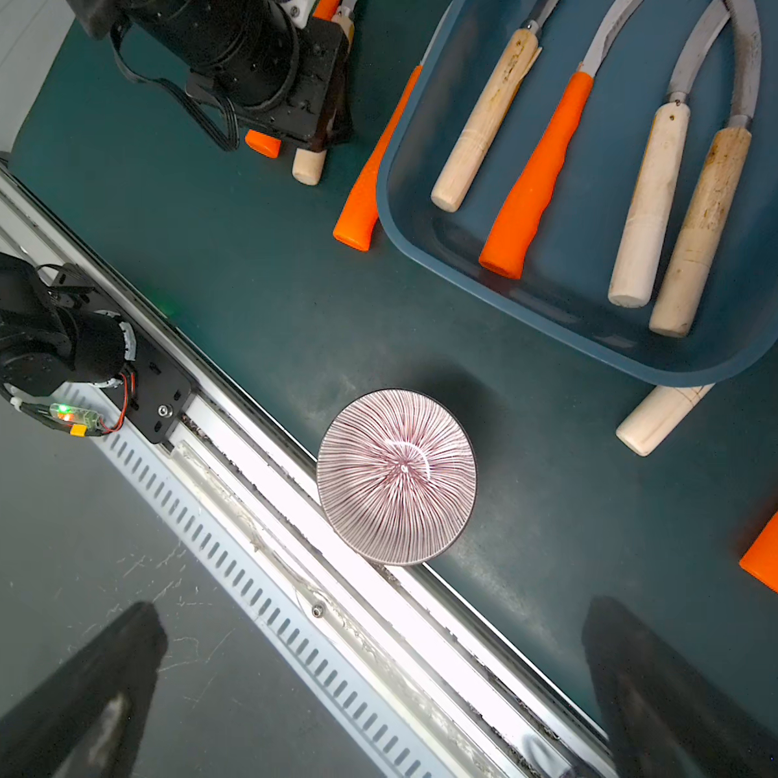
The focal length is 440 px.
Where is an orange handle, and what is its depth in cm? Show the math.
Position in the image: (516, 225)
Opposite edges: (497, 273), (575, 73)
Size in the image = √((575 - 497)² + (273 - 73)²) = 215 px
Real size ≈ 14.4 cm
Depth = focal length · real size / size in the image = 440 · 14.4 / 215 = 29.5 cm
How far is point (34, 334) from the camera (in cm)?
30.1
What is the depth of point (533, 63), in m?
0.320
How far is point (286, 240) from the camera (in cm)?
39.0
